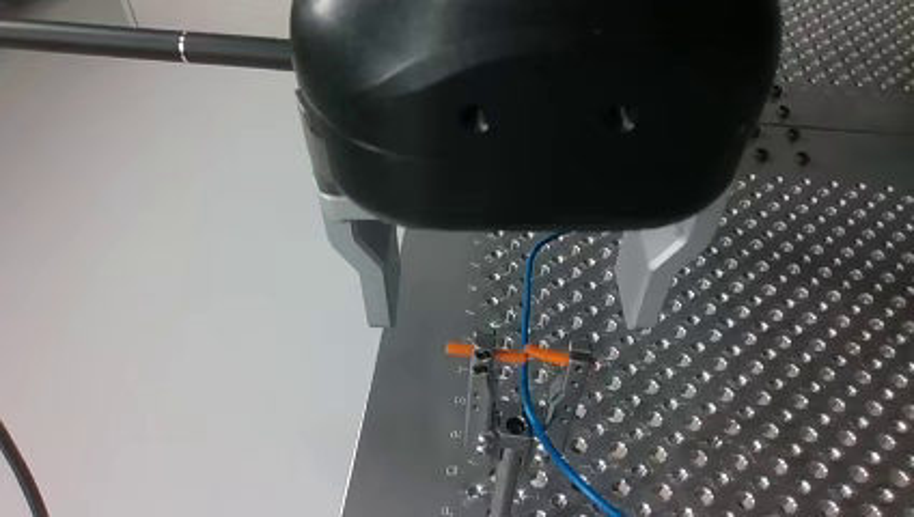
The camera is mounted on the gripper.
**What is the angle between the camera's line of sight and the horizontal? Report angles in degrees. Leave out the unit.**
47

